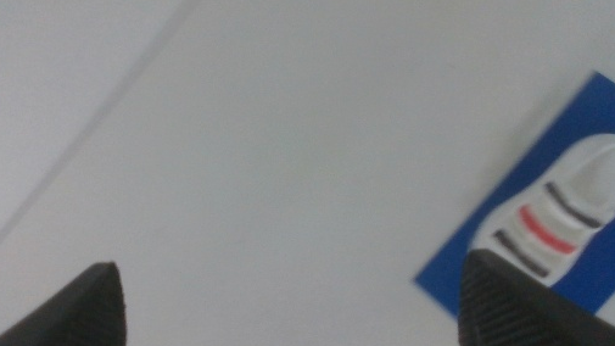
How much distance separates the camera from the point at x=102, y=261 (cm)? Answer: 48.5 cm.
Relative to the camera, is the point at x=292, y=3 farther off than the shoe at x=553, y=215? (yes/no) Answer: Yes.
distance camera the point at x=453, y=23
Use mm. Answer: 429 mm.
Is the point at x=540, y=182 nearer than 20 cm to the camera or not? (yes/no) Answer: No.
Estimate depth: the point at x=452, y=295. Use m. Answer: 0.395 m.
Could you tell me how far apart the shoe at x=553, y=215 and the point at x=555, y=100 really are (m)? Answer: 0.086 m.
